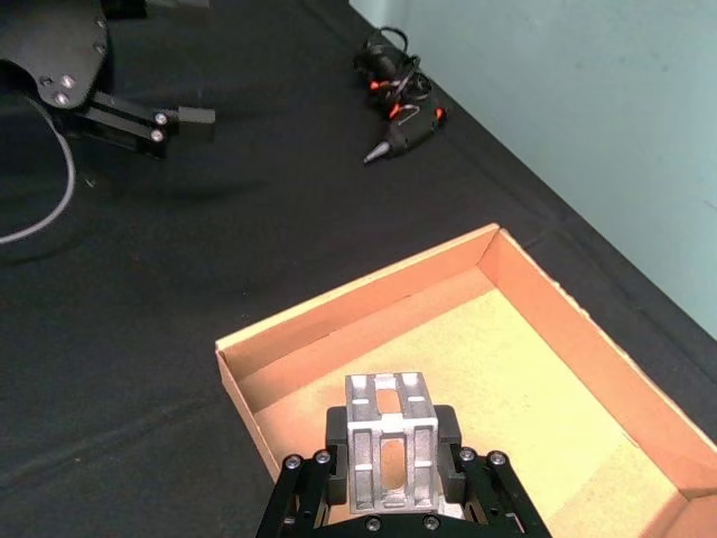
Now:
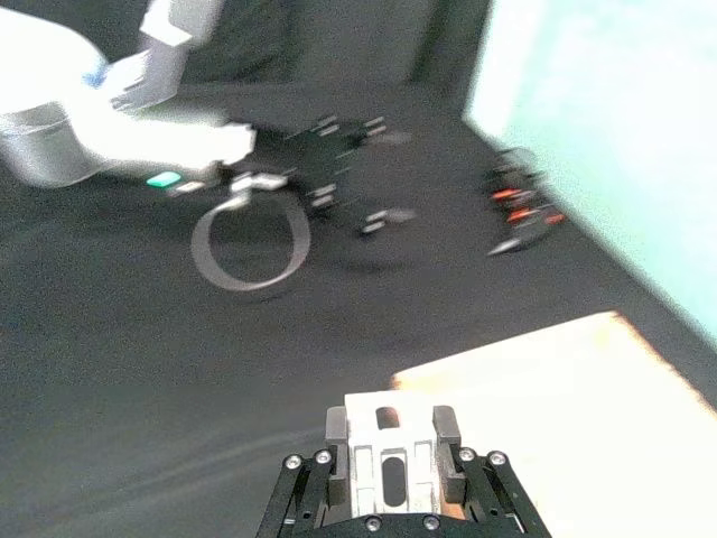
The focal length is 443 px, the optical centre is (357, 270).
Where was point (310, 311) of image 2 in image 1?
[104, 264]
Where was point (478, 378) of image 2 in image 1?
[338, 328]
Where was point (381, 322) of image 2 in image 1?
[208, 268]
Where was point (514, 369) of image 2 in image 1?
[386, 309]
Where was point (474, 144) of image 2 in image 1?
[348, 27]
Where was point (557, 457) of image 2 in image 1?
hidden
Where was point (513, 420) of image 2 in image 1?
[384, 378]
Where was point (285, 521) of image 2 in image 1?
on the gripper
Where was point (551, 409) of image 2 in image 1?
[432, 355]
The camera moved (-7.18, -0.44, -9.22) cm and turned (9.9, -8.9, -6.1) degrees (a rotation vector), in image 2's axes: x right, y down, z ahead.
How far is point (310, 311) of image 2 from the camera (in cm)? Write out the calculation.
In image 1: (104, 264)
Lens distortion: small
With the camera's turn undone = (104, 264) rotated by (-9.9, 8.9, 6.1) degrees = (185, 317)
Parallax in x = 185 - 310 = -125 px
Pixels from centre = 185 - 357 = -172 px
Depth = (focal length * move right - pixels from centre * move ahead) / parallax = (443 * (-7.18) - (-172) * (-9.22)) / (-125) = (-3180.74 - 1585.84) / (-125) = -4766.58 / (-125) = 38.1 cm
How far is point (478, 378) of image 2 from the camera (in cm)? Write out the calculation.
In image 1: (338, 328)
Lens distortion: small
With the camera's turn undone = (338, 328) rotated by (-9.9, 8.9, 6.1) degrees = (397, 410)
Parallax in x = 397 - 478 = -81 px
Pixels from centre = 397 - 357 = 40 px
Depth = (focal length * move right - pixels from centre * move ahead) / parallax = (443 * (-7.18) - 40 * (-9.22)) / (-81) = (-3180.74 - (-368.8)) / (-81) = -2811.94 / (-81) = 34.7 cm
